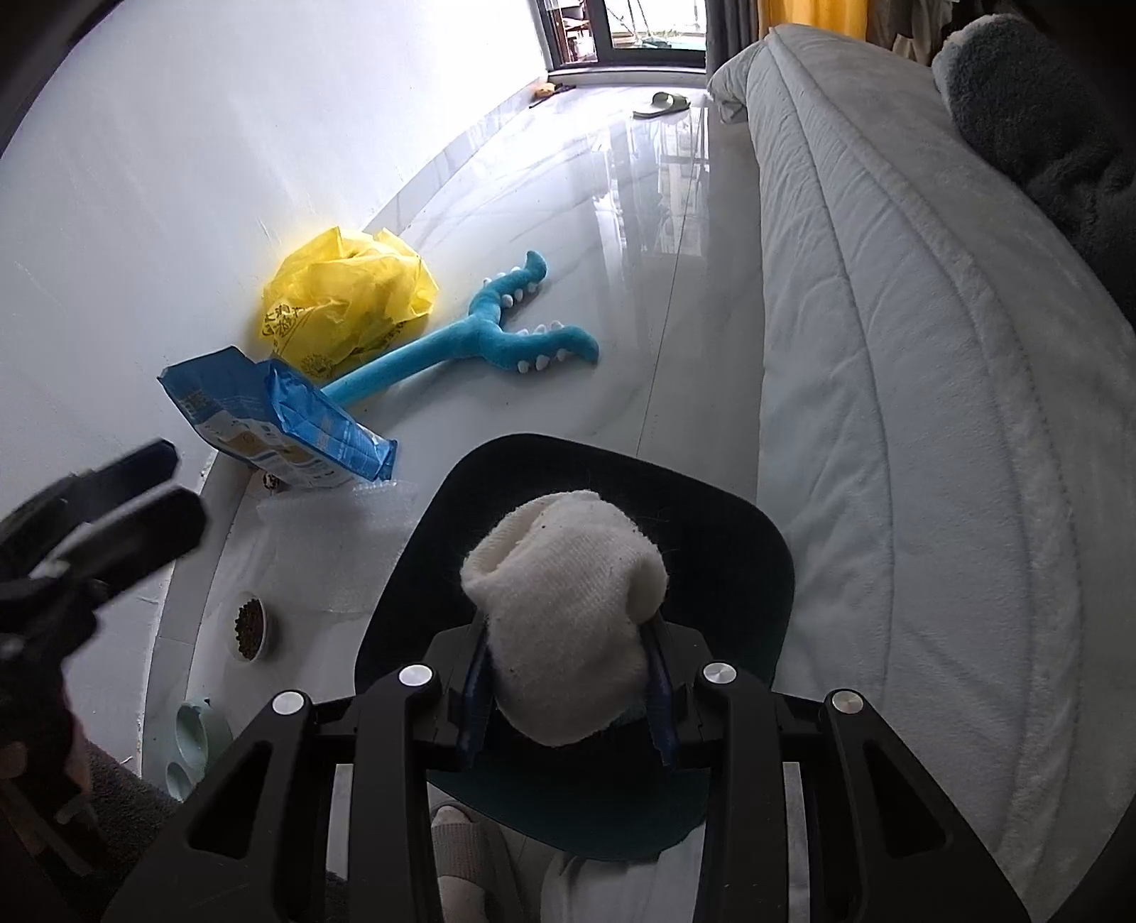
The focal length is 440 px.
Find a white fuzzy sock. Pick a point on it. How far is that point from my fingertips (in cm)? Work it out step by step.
Where the fingertips would meet: at (571, 599), depth ~ 12.9 cm
White fuzzy sock: at (566, 581), depth ~ 8.6 cm
Forward = object depth - fingertip depth = 8.6 - 12.9 = -4.3 cm
Right of the fingertips ~ -0.1 cm
Down from the fingertips ~ -1.6 cm
Straight-line distance = sqrt(forward**2 + right**2 + down**2) = sqrt((-4.3)**2 + (-0.1)**2 + (-1.6)**2) = 4.6 cm
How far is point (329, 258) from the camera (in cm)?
62.3
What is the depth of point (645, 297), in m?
0.68
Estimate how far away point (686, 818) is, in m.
0.17
